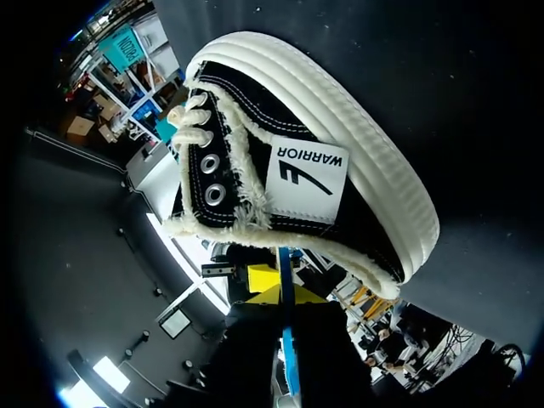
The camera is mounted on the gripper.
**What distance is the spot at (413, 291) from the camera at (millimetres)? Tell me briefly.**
Depth: 146 millimetres.

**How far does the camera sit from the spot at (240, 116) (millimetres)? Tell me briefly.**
Roughly 85 millimetres from the viewpoint.

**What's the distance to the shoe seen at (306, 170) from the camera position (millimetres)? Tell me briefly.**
Depth: 76 millimetres.

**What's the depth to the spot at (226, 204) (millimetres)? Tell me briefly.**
Approximately 85 millimetres.

